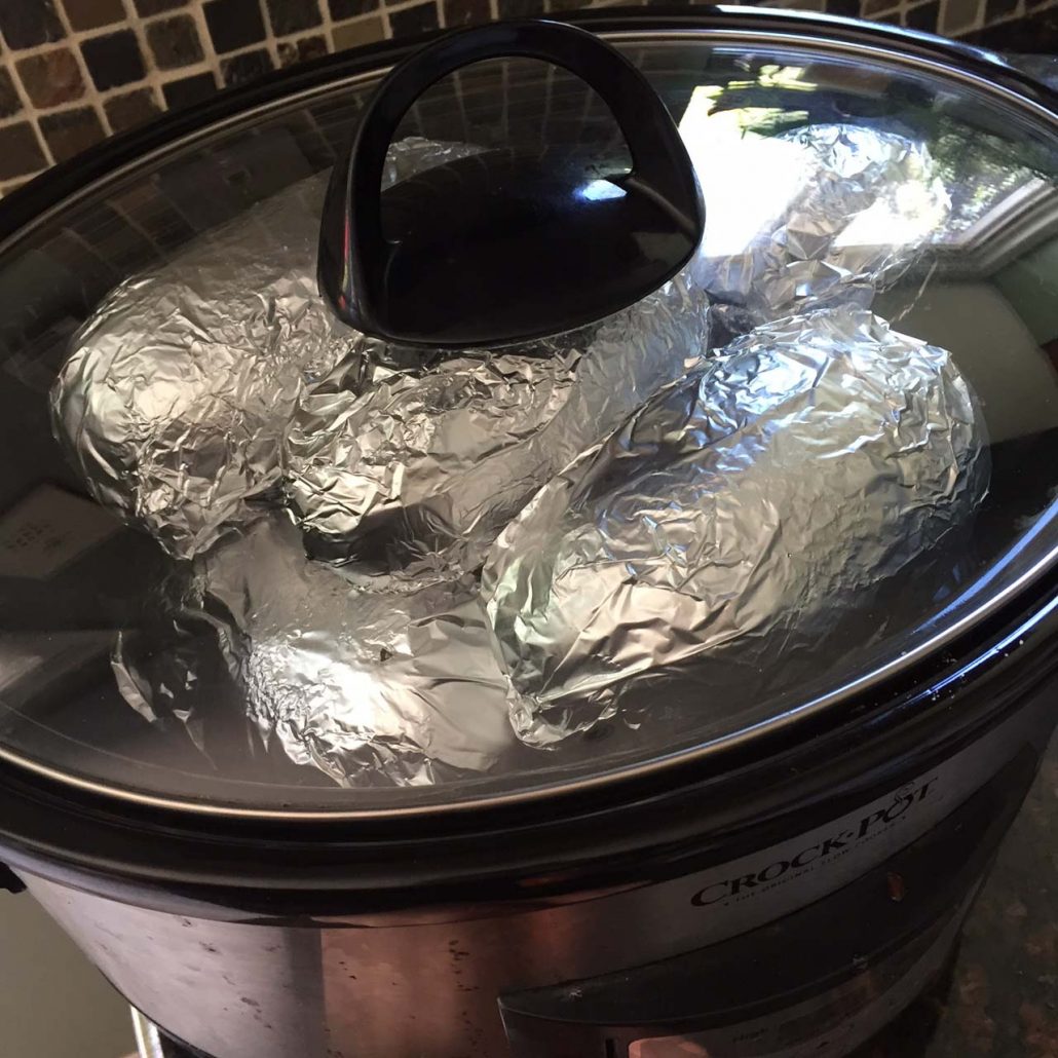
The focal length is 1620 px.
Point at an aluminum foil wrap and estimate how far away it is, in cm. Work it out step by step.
Pixel: (737, 518)
Opposite edges: (507, 662), (956, 374)
Span in the image = sqrt((956 - 507)^2 + (662 - 374)^2) = 533 px
Physical span: about 11.9 cm
Depth = focal length * physical span / span in the image = 1620 * 11.9 / 533 = 36.2 cm
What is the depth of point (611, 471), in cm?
37.3
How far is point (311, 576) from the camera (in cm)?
39.6
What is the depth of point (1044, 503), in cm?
36.4
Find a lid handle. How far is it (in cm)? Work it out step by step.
Pixel: (506, 209)
Opposite edges: (319, 266), (688, 157)
Span in the image = sqrt((688 - 319)^2 + (266 - 157)^2) = 385 px
Physical span: about 9.2 cm
Depth = focal length * physical span / span in the image = 1620 * 9.2 / 385 = 38.7 cm
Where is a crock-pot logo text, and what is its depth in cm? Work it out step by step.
Pixel: (814, 849)
Opposite edges: (697, 907), (935, 784)
Span in the image = sqrt((935 - 697)^2 + (907 - 784)^2) = 268 px
Physical span: about 5.7 cm
Depth = focal length * physical span / span in the image = 1620 * 5.7 / 268 = 34.5 cm
